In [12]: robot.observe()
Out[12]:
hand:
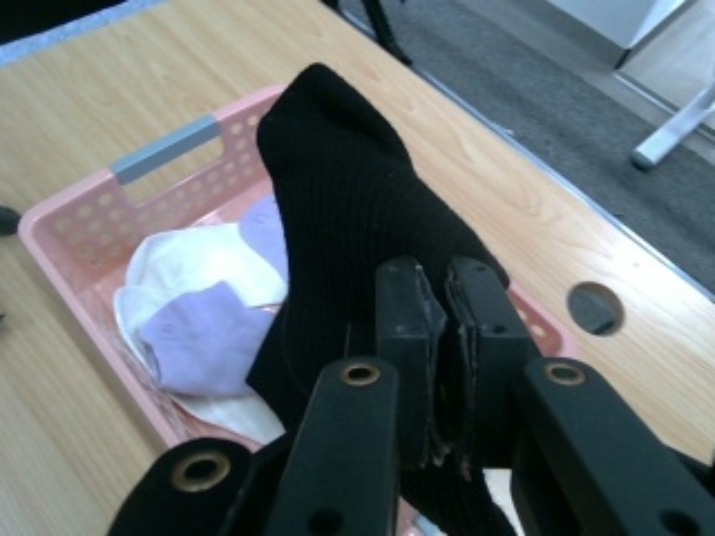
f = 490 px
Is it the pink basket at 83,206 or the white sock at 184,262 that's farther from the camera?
The white sock is the more distant one.
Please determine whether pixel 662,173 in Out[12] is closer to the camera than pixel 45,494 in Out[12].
No
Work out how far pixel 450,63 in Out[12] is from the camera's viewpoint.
I'd estimate 1427 mm.
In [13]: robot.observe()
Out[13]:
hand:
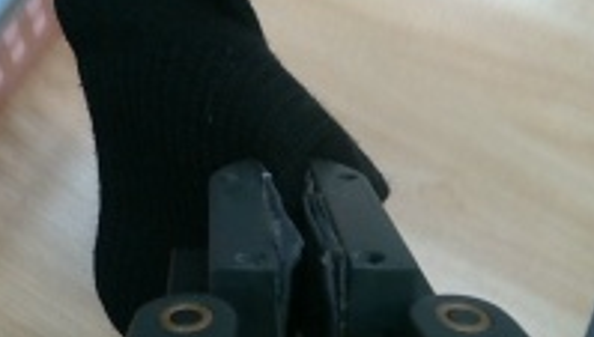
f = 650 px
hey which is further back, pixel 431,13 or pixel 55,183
Pixel 431,13 is the farther one.
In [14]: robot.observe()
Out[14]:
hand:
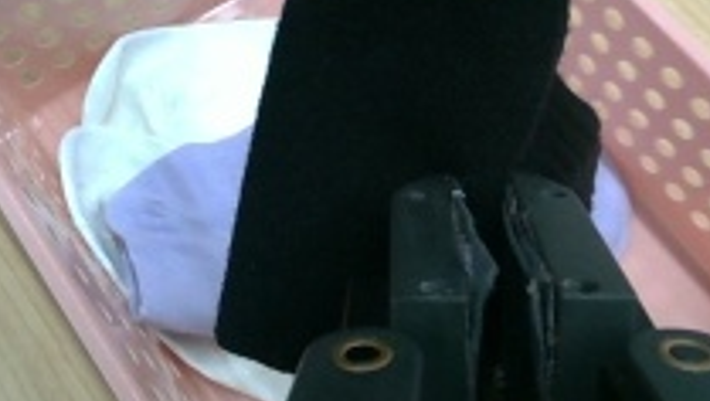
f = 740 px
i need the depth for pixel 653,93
Estimated at 264 mm.
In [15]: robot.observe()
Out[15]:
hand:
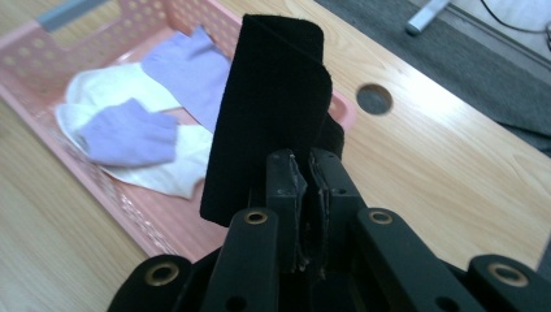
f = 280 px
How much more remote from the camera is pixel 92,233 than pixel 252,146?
Around 164 mm, I think.
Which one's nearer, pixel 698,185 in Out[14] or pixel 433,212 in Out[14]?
Pixel 433,212 in Out[14] is nearer the lens.
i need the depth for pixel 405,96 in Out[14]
It's about 112 mm away.
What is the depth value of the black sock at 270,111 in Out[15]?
It's roughly 111 mm from the lens.
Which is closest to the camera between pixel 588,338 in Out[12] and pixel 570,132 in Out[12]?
Pixel 588,338 in Out[12] is closer.
